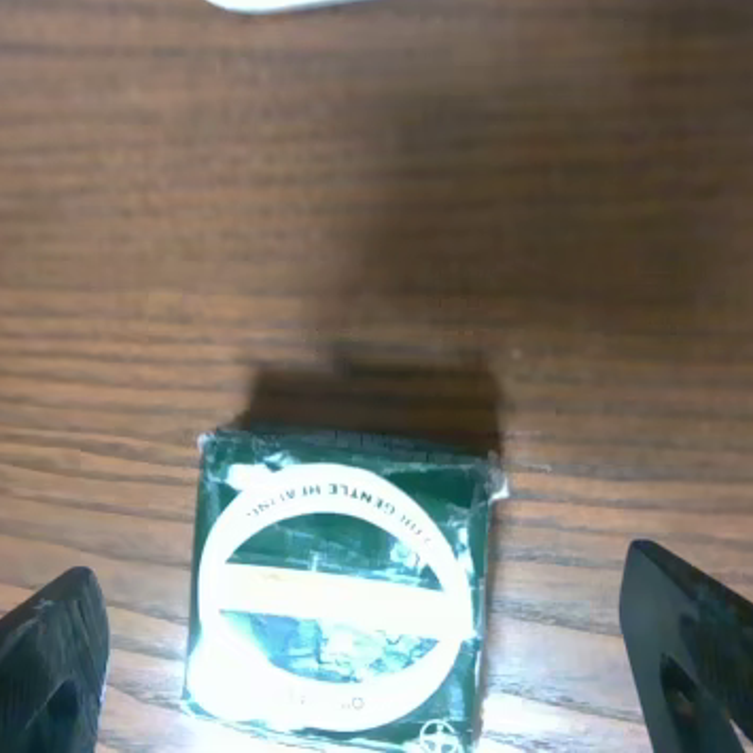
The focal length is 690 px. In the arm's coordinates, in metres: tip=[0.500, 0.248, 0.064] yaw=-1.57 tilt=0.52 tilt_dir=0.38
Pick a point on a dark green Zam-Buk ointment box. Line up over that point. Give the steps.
Dark green Zam-Buk ointment box: pixel (340, 563)
Where the gripper would land: (382, 567)
Offset right in the picture ≈ -0.008 m
Offset up in the picture ≈ 0.000 m
Picture right, in the arm's axes = (cos(yaw), sin(yaw)) = (cos(-1.57), sin(-1.57)) = (0.001, -1.000)
Picture up, in the arm's axes = (-sin(yaw), cos(yaw)) = (1.000, 0.001)
Move = offset right × picture right + offset up × picture up = -0.008 × (0.001, -1.000) + 0.000 × (1.000, 0.001) = (0.000, 0.008) m
Goal = tip + move = (0.500, 0.248) + (0.000, 0.008) = (0.500, 0.256) m
Distance to move = √(0.000² + 0.008²) = 0.008 m
Lined up before moving (within 0.02 m)? 0.008 < 0.02, so yes
